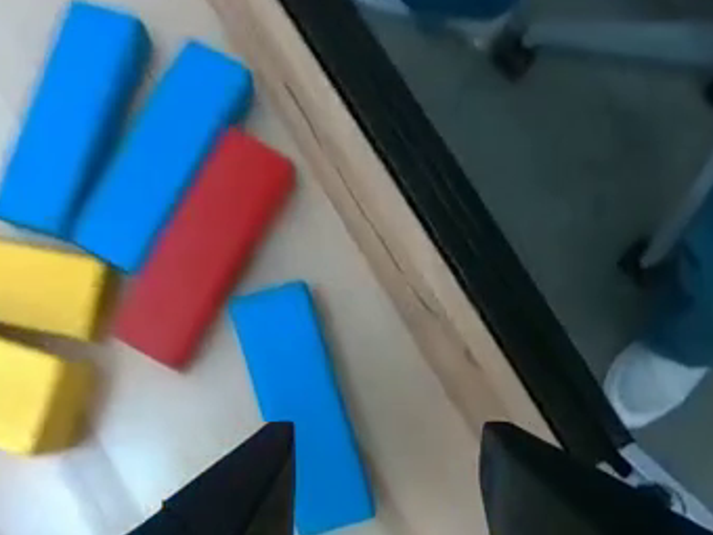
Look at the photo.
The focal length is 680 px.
Does the red block at (183, 284) have a width smaller than 5 cm? yes
Right or left: which way would the red block at (183, 284) need to move to be horizontally centred in the frame? right
